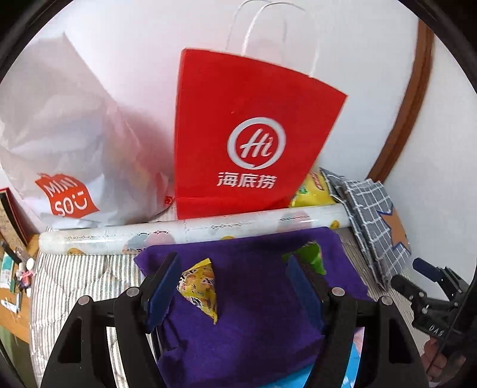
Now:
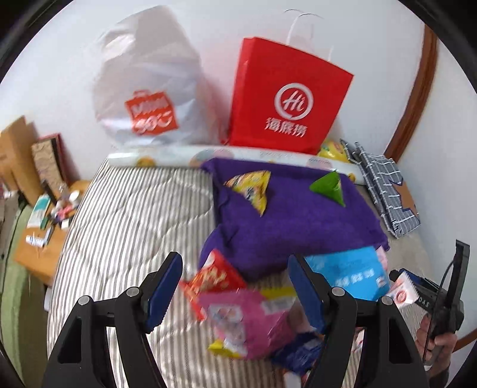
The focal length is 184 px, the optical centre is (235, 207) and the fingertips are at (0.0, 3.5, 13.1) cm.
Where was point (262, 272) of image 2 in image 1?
out of view
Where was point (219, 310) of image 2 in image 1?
out of view
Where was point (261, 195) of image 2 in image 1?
[211, 305]
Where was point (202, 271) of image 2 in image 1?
out of view
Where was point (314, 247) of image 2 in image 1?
[288, 356]
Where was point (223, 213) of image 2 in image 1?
[167, 328]
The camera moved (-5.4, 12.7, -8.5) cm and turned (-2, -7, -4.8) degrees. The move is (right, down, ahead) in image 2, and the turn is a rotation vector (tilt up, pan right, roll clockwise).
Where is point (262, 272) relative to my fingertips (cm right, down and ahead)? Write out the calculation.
Same point in image 1: out of view, so can't triangulate
Depth by eye ≈ 22.1 cm
Right of the camera ≈ 3.5 cm
Down from the camera ≈ 8.2 cm
Offset = (right, down, depth) - fingertips = (3.5, 8.2, 22.1) - (0.0, 3.5, 13.1) = (3.5, 4.7, 9.0) cm
Is that point where the fingertips would close? no
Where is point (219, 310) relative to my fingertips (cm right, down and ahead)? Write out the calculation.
Same point in image 1: out of view, so can't triangulate
Depth by eye ≈ 14.8 cm
Right of the camera ≈ -1.4 cm
Down from the camera ≈ 9.4 cm
Offset = (right, down, depth) - fingertips = (-1.4, 9.4, 14.8) - (0.0, 3.5, 13.1) = (-1.4, 5.9, 1.7) cm
Is that point where the fingertips would close? no
